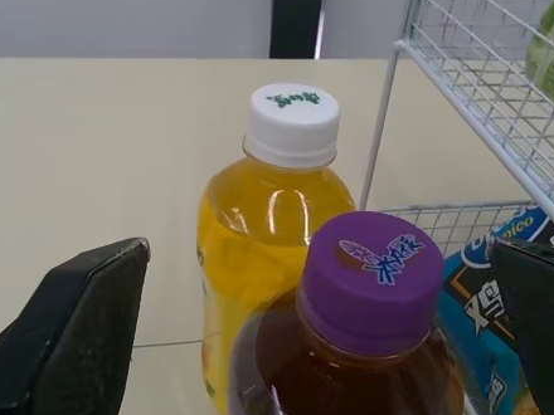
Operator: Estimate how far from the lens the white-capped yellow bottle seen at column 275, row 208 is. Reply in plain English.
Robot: The camera's distance to the white-capped yellow bottle seen at column 275, row 208 comes out to 16.0 cm.
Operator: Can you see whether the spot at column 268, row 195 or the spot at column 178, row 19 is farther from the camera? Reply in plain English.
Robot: As for the spot at column 268, row 195 and the spot at column 178, row 19, the farther away is the spot at column 178, row 19.
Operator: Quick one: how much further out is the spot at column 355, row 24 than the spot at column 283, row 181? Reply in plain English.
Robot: With the spot at column 283, row 181 set to zero depth, the spot at column 355, row 24 sits at 56.6 cm.
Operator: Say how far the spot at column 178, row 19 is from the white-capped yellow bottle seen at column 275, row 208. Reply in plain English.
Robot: From the spot at column 178, row 19 to the white-capped yellow bottle seen at column 275, row 208 it is 59.8 cm.
